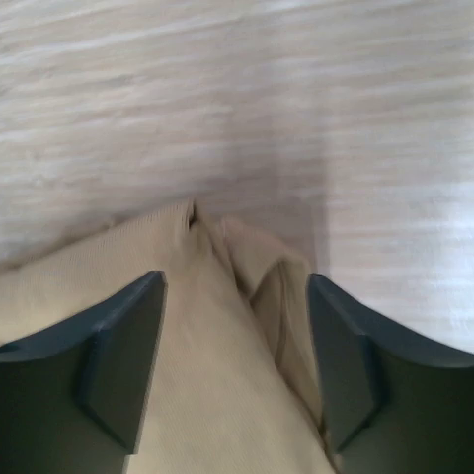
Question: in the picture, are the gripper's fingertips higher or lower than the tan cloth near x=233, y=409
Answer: higher

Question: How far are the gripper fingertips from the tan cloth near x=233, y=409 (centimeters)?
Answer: 7.6 centimeters

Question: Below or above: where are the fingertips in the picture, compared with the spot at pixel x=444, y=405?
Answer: above

